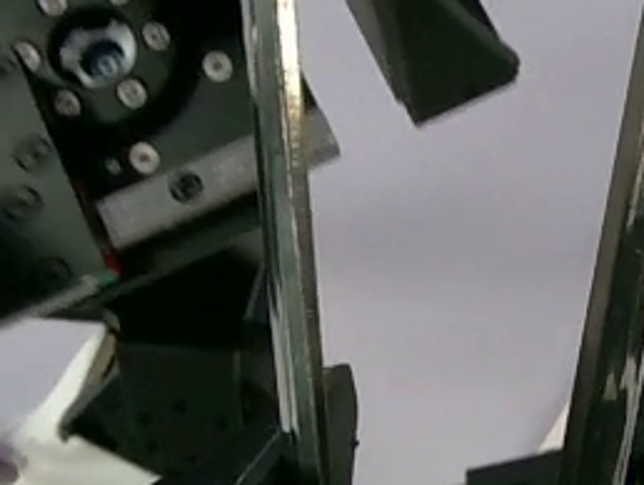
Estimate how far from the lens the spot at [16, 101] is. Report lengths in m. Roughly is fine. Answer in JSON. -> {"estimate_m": 0.20}
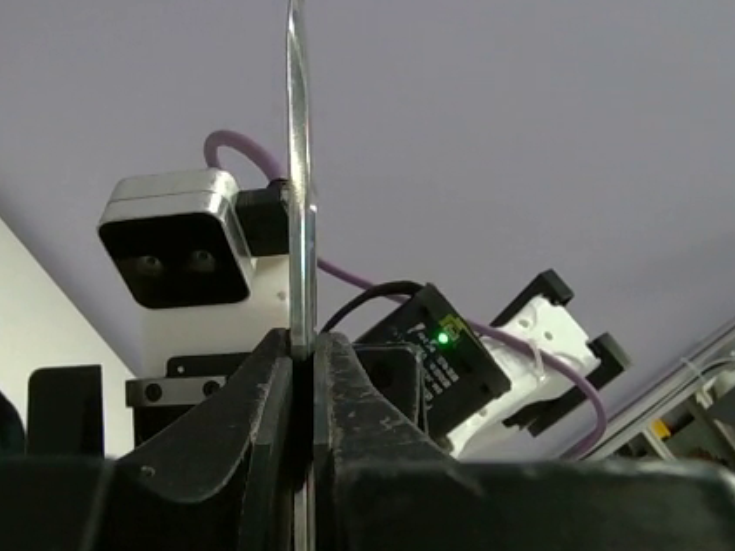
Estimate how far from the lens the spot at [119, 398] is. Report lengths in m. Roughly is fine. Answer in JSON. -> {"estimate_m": 0.75}
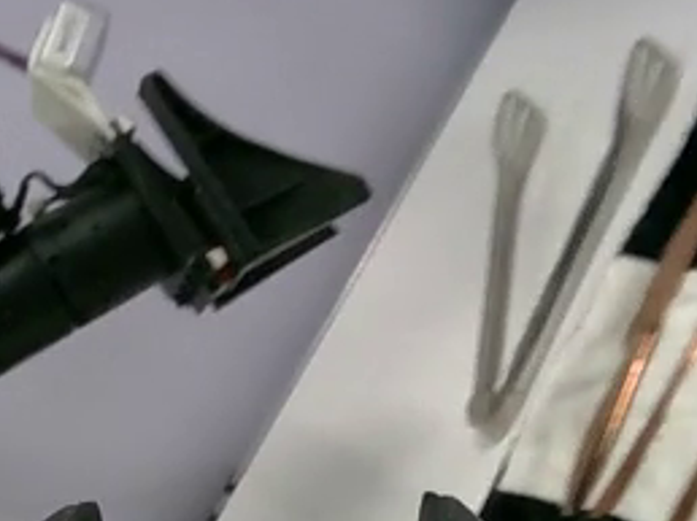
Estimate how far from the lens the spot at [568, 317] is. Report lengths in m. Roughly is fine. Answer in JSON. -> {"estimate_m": 0.64}
